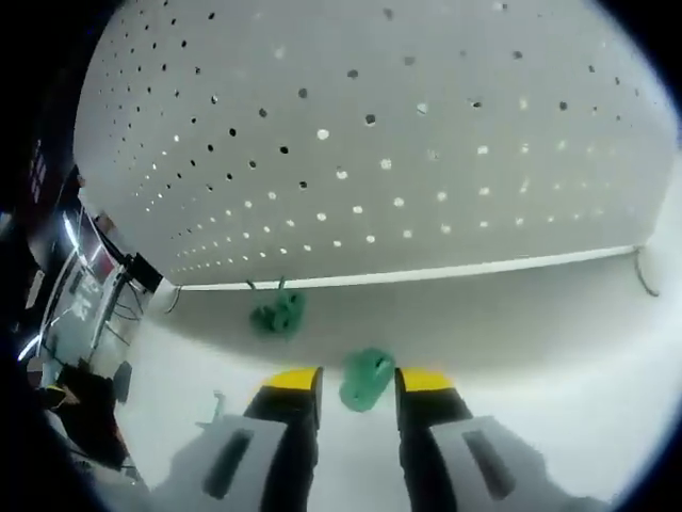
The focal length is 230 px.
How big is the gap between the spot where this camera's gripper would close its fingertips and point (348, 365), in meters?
0.033

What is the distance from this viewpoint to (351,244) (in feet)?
0.531

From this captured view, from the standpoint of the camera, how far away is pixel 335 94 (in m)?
0.083

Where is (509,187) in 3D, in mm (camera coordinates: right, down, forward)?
(87, -42, 100)

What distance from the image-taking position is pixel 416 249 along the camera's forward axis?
153 mm

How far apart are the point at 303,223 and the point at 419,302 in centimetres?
10.3

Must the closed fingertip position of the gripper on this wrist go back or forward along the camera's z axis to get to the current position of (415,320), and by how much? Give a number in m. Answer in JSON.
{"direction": "forward", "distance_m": 0.027}

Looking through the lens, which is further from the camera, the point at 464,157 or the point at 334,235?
the point at 334,235

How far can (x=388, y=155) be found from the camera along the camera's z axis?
0.104 meters

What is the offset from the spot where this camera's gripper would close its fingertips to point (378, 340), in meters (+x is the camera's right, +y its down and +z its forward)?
(0.006, 0.001, 0.027)

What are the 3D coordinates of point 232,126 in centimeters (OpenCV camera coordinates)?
(-7.0, -7.8, 9.9)

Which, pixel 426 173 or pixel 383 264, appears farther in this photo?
pixel 383 264

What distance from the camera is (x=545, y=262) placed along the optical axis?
0.133 meters

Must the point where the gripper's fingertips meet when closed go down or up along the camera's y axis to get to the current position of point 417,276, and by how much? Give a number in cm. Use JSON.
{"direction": "up", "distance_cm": 4.3}

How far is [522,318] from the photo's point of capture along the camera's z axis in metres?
0.121

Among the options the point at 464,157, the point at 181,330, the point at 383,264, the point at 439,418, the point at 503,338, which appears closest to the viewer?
the point at 439,418

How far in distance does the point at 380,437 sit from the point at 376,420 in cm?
1.2

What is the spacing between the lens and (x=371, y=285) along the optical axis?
190 millimetres

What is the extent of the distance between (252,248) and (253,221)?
36mm

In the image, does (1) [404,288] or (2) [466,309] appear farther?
(1) [404,288]

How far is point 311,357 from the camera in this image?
16.4cm

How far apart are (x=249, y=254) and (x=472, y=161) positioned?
0.192 metres

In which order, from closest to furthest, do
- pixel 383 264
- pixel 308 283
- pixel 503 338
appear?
pixel 503 338 < pixel 383 264 < pixel 308 283

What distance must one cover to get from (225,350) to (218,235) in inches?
4.78

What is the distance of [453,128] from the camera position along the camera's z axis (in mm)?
85

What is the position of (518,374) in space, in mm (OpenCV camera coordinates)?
(101, 70, 99)

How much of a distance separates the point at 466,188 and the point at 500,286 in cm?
8.3
